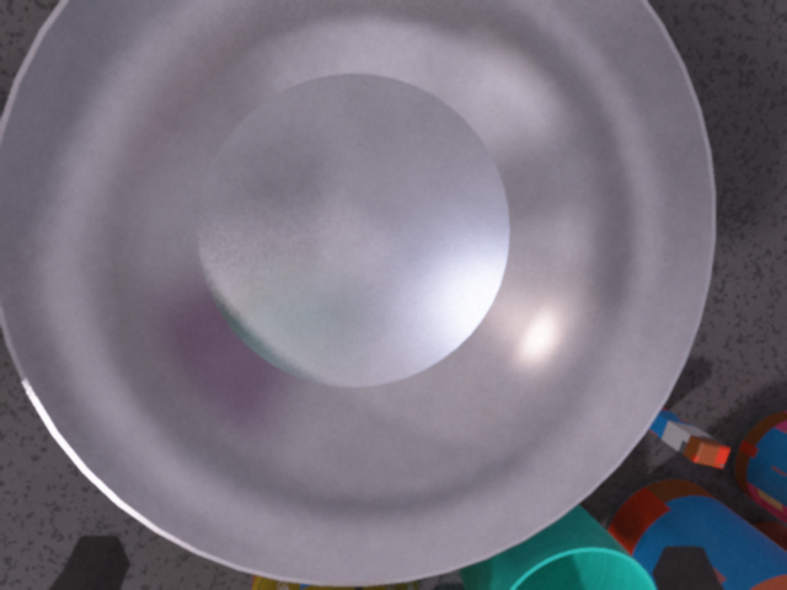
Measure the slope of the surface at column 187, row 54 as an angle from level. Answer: 47°
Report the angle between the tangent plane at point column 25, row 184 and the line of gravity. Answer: 5°
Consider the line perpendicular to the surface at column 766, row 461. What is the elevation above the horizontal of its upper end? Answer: 0°
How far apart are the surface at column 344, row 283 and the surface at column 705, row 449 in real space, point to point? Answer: 16.8cm
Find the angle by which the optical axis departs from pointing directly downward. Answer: 15°
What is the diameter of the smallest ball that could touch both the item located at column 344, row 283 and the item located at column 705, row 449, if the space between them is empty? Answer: 5.6cm
